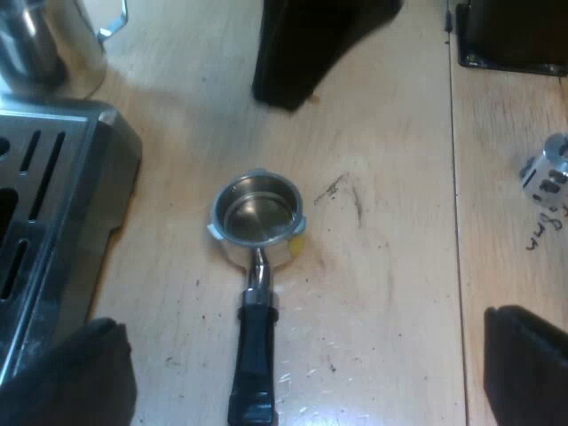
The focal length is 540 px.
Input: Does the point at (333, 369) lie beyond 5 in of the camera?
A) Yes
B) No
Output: A) Yes
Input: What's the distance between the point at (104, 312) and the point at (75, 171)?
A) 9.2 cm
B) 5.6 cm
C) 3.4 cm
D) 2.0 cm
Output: A) 9.2 cm
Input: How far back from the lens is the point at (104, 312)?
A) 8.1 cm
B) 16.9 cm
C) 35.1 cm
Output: C) 35.1 cm
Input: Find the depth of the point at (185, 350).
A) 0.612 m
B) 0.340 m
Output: B) 0.340 m
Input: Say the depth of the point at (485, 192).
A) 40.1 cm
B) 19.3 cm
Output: A) 40.1 cm
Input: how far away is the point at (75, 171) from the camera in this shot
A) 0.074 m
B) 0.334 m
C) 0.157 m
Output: B) 0.334 m
